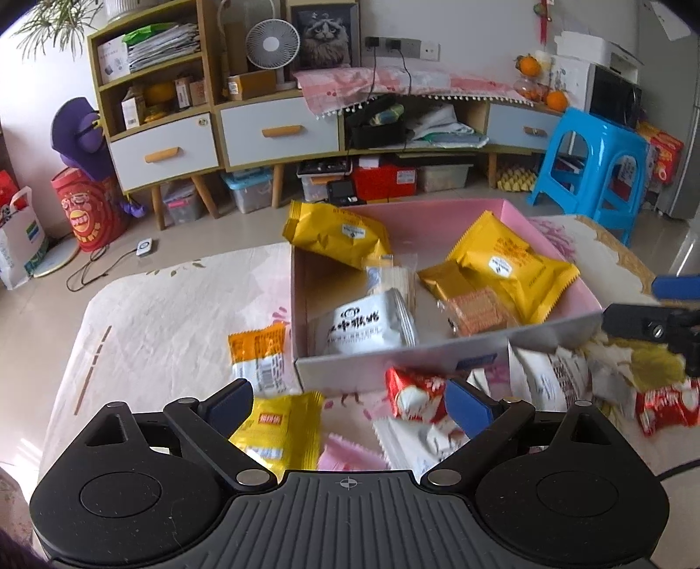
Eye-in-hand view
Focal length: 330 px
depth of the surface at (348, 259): 31.5 centimetres
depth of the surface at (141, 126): 77.0 centimetres
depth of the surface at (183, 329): 28.3 centimetres
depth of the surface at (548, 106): 105.0 centimetres
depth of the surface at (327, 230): 29.7 centimetres
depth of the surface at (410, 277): 29.1 centimetres
